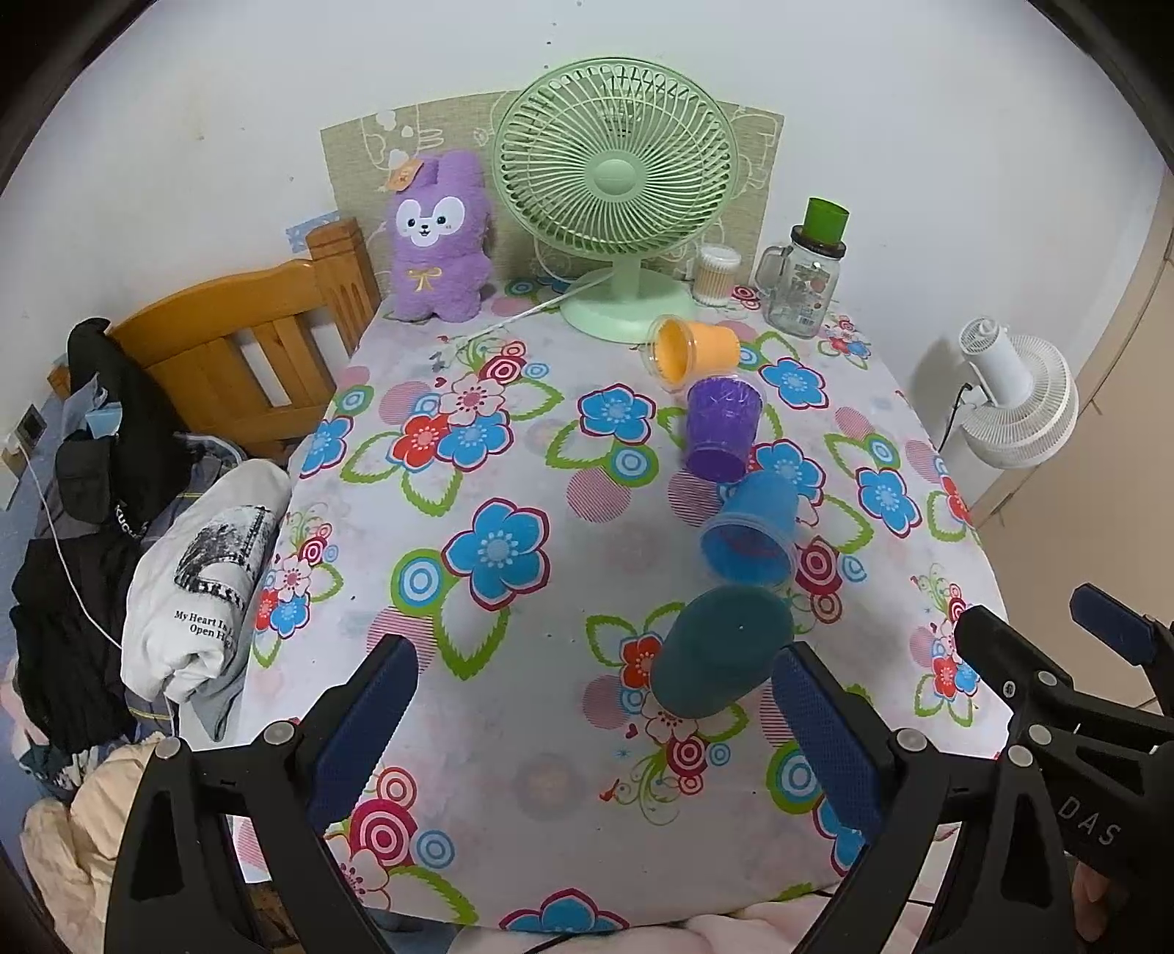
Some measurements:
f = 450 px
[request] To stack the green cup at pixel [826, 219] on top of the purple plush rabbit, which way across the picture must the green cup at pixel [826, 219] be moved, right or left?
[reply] left
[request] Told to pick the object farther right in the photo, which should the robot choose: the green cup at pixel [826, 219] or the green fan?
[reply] the green cup
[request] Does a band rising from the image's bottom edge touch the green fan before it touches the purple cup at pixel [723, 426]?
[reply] no
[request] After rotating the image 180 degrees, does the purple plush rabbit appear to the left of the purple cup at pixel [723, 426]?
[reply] no
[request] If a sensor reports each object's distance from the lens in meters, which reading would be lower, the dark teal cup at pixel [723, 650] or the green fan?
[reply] the dark teal cup
